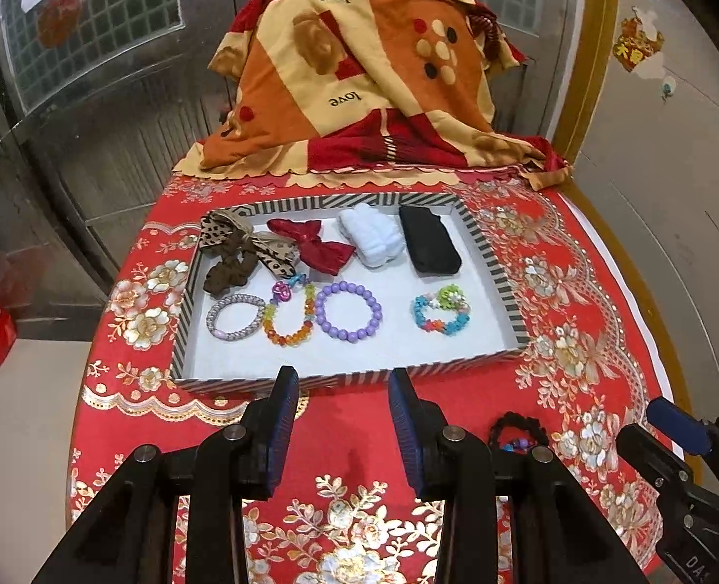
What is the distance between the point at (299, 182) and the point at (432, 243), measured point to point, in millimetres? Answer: Approx. 237 millimetres.
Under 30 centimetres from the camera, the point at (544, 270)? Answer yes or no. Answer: No.
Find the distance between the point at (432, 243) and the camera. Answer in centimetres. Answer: Approx. 33.0 centimetres.
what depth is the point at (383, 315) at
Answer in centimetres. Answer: Approx. 30.7 centimetres.
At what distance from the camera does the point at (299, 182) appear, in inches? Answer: Approx. 17.5 inches.
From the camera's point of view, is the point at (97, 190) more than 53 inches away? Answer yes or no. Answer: No.
